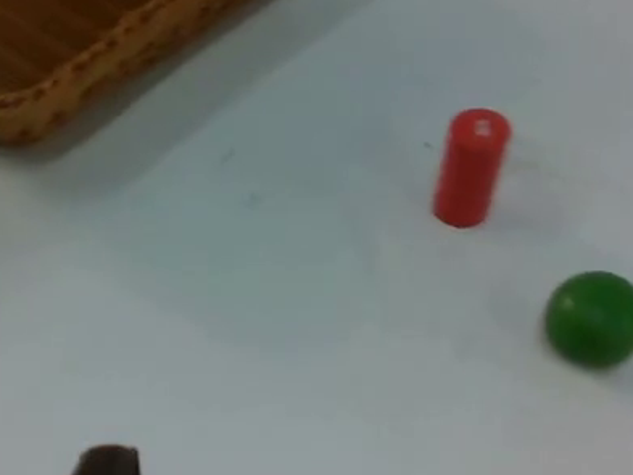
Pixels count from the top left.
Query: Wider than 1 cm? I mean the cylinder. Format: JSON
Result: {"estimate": true}
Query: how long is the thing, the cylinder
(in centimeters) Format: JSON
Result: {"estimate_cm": 6.4}
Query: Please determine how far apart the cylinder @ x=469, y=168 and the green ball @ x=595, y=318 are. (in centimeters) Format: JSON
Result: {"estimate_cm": 9.2}
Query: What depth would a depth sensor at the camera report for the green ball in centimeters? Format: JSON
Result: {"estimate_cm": 42.7}
